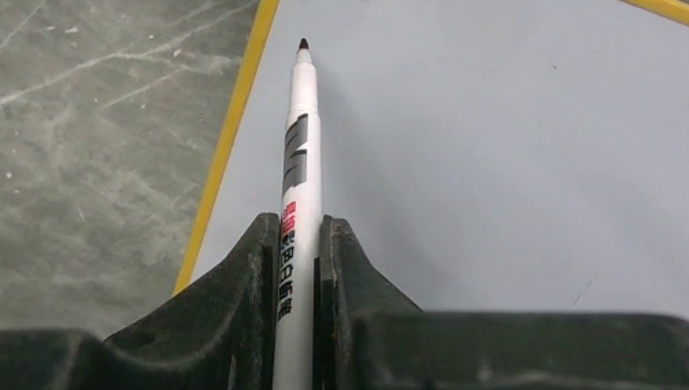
- Report the point-to-point distance between the surface at <670, 201> and the surface at <622, 378>. Give it in inches.
- 10.9 inches
- Does the gap between the lens and the surface at <622, 378> exceed 0.7 inches? (Y/N)
- Y
- Could you figure out which of the white marker seen at <299, 141> and the surface at <515, 36> is farther away?
- the surface at <515, 36>
- Is the distance from the camera to the surface at <96, 4> greater than the distance to the surface at <203, 293>? (Y/N)
- Y
- The surface at <302, 381> is how far from the white marker seen at <299, 141> (inches)?
- 2.6 inches
- Is the surface at <670, 201> less than 4 inches from the camera? (Y/N)
- N
